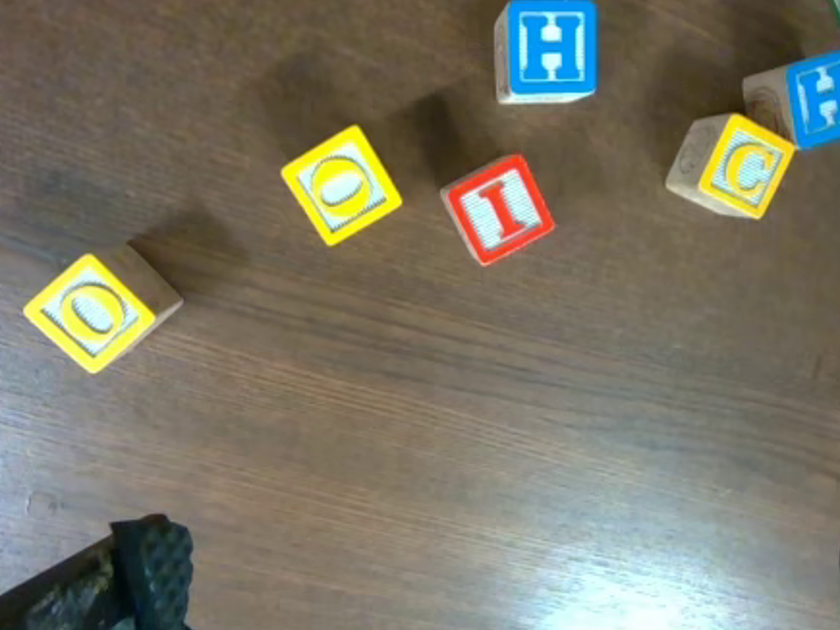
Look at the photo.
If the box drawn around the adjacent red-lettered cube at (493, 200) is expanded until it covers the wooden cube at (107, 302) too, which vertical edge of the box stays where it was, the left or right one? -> right
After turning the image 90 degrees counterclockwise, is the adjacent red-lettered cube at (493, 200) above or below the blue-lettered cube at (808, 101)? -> below
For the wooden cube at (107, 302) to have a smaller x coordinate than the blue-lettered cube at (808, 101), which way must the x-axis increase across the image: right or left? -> right
